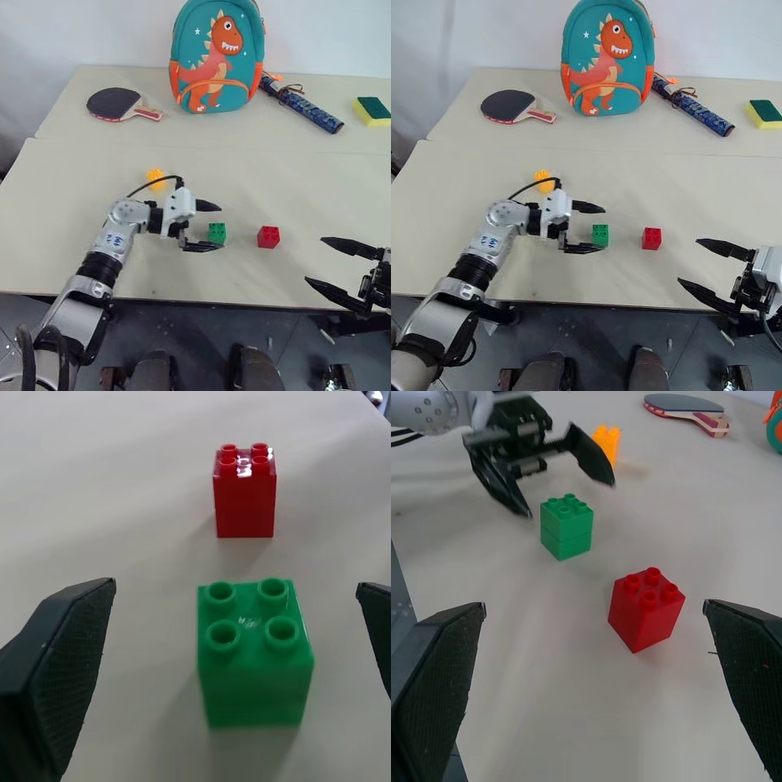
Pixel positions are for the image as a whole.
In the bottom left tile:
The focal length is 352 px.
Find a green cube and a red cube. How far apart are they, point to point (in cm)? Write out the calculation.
Green cube: pixel (254, 649), depth ~ 9.5 cm
Red cube: pixel (245, 490), depth ~ 17.1 cm
Gap across the image ~ 6.1 cm
Depth gap = 17.1 - 9.5 = 7.6 cm
Straight-line distance = sqrt(gap across the image**2 + depth gap**2) = sqrt(6.1**2 + 7.6**2) = 9.7 cm
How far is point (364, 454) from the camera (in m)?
0.241
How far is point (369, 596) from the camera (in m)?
0.096
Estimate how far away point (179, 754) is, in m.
0.107
